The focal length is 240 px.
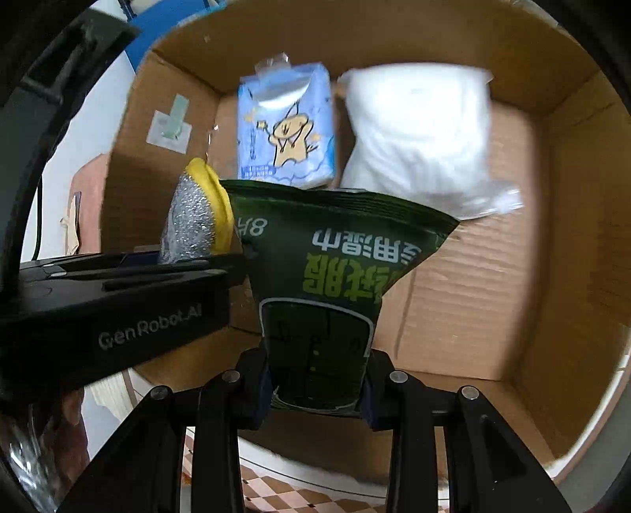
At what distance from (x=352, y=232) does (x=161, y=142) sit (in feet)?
0.548

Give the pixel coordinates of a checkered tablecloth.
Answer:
[284, 497]

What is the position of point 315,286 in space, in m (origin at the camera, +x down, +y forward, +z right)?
(0.006, 0.069, -0.001)

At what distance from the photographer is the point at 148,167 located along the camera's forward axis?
0.134 metres

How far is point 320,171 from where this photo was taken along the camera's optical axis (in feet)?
0.436

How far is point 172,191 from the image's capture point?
0.525ft

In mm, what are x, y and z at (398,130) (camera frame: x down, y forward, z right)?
(-73, 111, 44)

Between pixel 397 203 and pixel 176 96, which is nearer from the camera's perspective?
pixel 397 203

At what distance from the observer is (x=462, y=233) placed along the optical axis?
0.150 m

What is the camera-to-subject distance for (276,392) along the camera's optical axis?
8.9cm

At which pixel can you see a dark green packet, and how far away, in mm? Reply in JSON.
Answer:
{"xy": [335, 276], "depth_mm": 68}

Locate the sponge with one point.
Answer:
(197, 213)

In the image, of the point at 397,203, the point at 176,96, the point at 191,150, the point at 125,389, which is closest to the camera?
the point at 397,203

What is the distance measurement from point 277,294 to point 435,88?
13.2cm

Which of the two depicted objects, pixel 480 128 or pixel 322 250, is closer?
pixel 322 250

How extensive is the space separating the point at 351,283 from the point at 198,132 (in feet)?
0.621

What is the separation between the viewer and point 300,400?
0.285 feet

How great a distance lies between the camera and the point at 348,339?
7.4cm

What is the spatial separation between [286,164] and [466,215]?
11.8 centimetres

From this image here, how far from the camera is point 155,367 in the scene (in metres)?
0.130
